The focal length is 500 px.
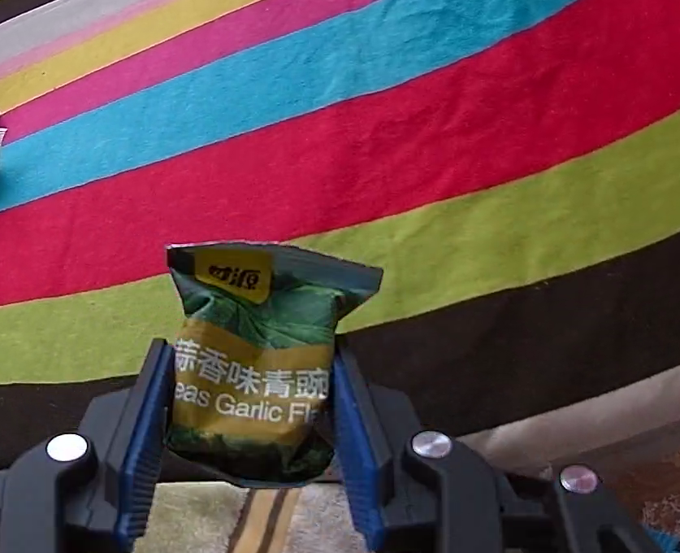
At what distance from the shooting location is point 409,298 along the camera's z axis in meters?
0.174

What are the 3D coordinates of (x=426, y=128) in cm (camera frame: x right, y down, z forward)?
(3.8, -6.1, 20.3)

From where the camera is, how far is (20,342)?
19.9 centimetres

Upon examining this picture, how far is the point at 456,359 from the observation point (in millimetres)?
160

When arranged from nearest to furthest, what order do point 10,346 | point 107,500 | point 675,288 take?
point 107,500
point 675,288
point 10,346

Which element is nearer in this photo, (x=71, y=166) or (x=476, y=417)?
(x=476, y=417)

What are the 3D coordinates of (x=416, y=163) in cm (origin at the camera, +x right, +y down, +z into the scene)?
(3.2, -4.5, 19.8)

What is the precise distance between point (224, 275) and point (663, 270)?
149 millimetres

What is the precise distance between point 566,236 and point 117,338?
17.9cm

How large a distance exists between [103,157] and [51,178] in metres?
0.038

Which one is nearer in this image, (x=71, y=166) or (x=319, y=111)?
(x=319, y=111)

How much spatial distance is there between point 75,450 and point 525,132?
0.187 meters

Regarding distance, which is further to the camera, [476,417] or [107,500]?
[476,417]

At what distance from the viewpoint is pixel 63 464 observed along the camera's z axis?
6.9cm

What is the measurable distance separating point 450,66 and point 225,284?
0.157 m

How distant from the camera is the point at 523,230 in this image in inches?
6.88

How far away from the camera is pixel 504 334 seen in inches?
6.30

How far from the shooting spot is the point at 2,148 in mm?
280

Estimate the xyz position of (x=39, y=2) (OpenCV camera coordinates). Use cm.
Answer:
(-26.8, -25.0, 34.7)

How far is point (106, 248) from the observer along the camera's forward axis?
214 mm

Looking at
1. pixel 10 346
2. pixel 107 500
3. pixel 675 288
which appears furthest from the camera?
pixel 10 346

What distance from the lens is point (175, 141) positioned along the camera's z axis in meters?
0.237

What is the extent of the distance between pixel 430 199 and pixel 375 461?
127 millimetres
